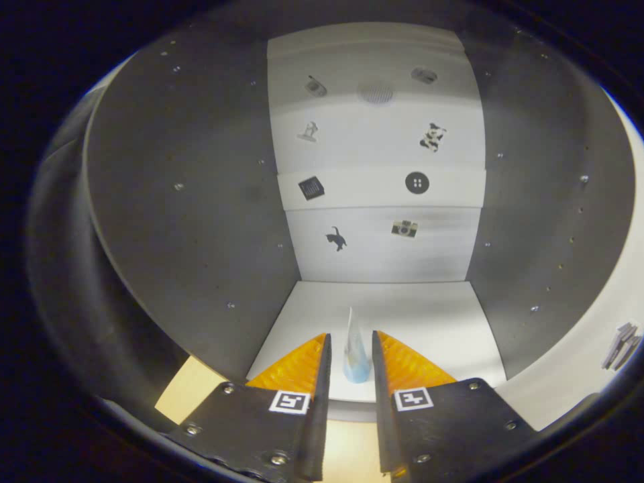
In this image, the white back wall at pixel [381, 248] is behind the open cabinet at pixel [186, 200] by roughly 196mm.
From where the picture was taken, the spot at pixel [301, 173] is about 352mm away.
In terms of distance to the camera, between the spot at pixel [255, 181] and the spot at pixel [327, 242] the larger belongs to the spot at pixel [327, 242].
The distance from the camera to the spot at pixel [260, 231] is 314mm.
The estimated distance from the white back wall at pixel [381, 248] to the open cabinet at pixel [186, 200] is 312mm.
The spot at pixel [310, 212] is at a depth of 380mm.
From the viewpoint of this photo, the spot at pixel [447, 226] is 325mm away.
